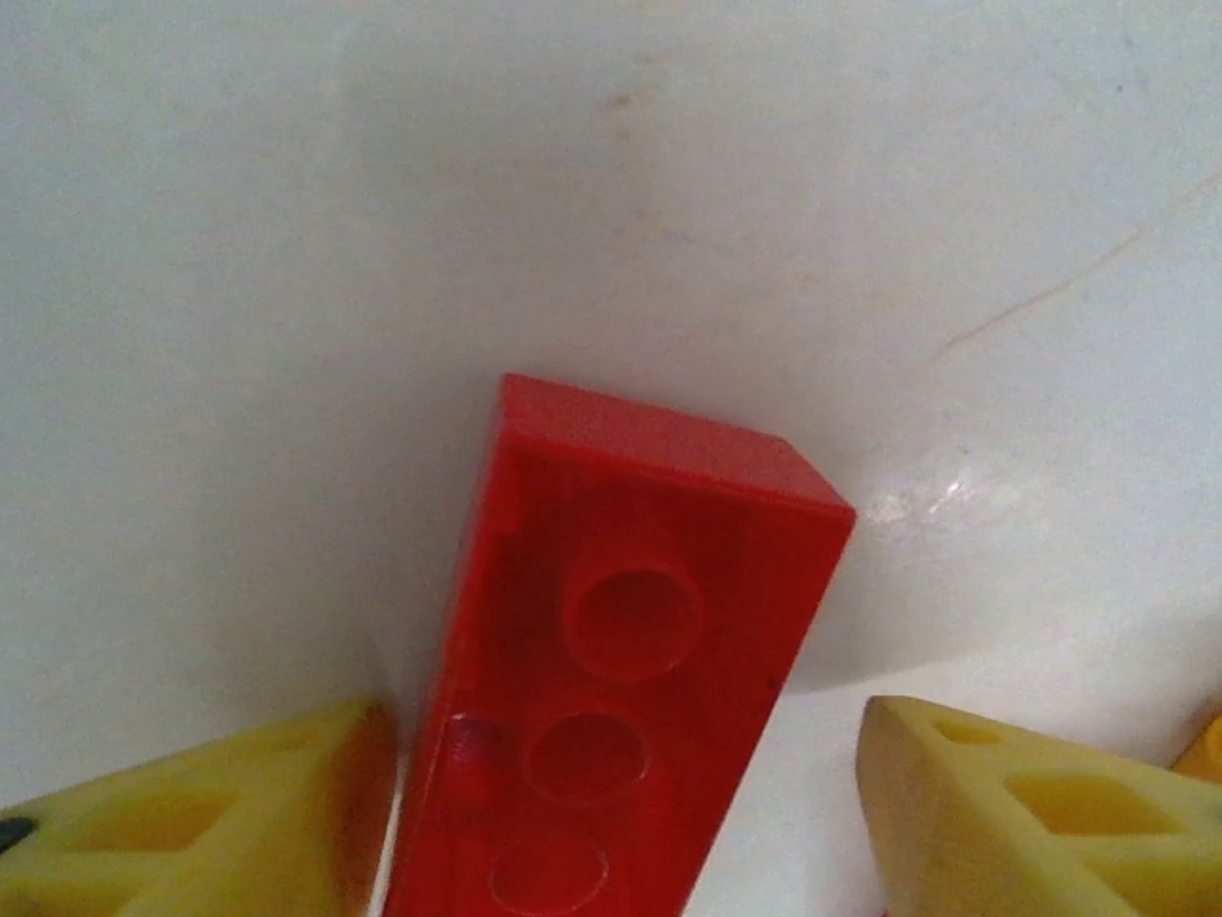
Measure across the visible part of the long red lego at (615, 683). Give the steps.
True size ≈ 3.2 cm
Edge pixels: (446, 643), (765, 719)
Size in the image = √((765 - 446)² + (719 - 643)²) = 328 px
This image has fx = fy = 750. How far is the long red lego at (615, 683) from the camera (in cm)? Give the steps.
Distance = focal length × true size / size in the image = 750 × 3.2 / 328 = 7.3 cm
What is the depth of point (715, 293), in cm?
7.9
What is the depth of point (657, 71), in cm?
7.1
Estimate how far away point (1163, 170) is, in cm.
8.1
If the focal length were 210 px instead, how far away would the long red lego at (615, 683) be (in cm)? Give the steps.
Distance = focal length × true size / size in the image = 210 × 3.2 / 328 = 2.0 cm
